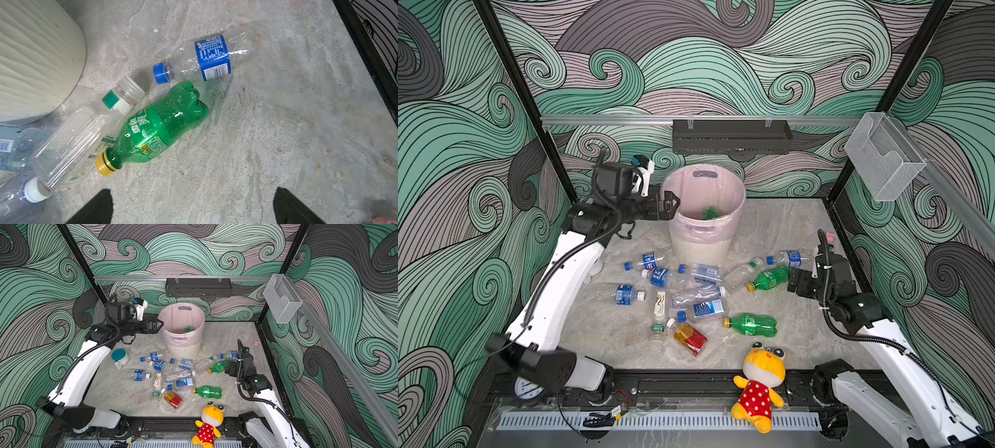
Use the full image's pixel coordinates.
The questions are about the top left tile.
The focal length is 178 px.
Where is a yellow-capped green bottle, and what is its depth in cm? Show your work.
Pixel: (159, 127)
Opposite edges: (113, 157), (199, 97)
Apparent span = √((199 − 113)² + (157 − 97)²) = 105 px
Actual span ≈ 13.5 cm
Depth = focal length × actual span ÷ apparent span = 178 × 13.5 ÷ 105 = 22.9 cm
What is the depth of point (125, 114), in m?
0.263
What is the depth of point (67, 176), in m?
0.228
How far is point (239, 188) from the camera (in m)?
0.241
